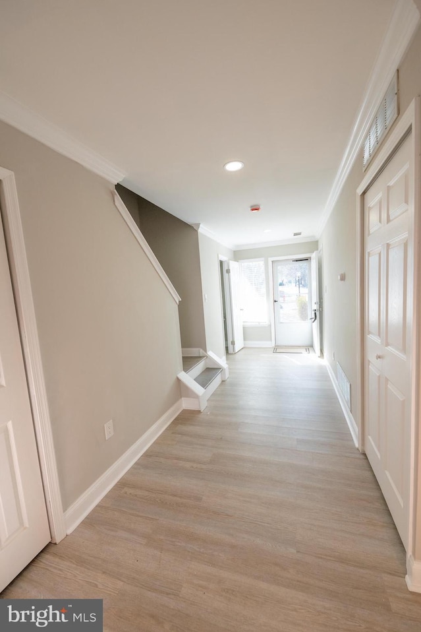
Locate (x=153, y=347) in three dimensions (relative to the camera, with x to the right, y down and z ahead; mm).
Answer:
(-561, 318, 2678)

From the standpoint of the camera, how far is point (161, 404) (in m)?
2.77

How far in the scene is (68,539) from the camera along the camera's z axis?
1568 millimetres

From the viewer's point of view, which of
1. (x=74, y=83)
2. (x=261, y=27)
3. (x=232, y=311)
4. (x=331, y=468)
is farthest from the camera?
(x=232, y=311)

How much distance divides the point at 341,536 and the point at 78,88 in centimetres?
267

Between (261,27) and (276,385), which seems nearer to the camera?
(261,27)

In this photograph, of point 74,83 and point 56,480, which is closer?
point 74,83

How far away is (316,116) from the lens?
1.64 meters

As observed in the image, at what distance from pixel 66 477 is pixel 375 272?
2.27m

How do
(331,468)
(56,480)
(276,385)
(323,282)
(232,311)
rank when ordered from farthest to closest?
(232,311)
(323,282)
(276,385)
(331,468)
(56,480)

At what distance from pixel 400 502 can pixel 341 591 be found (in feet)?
1.65

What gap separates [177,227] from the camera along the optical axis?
3933 mm

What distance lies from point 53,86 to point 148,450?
101 inches

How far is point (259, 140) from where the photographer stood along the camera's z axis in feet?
6.09

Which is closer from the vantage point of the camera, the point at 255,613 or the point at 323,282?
the point at 255,613

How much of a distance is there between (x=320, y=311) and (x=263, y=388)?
198cm

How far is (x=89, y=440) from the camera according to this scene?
1817 mm

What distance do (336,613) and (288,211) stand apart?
3.69m

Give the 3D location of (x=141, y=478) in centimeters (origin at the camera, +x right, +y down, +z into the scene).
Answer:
(-52, 124, 207)

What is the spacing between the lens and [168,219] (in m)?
3.94

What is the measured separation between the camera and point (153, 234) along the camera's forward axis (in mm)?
4017

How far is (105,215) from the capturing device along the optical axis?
2.06 m

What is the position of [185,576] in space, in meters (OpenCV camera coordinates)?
(-0.12, 1.28, 1.33)
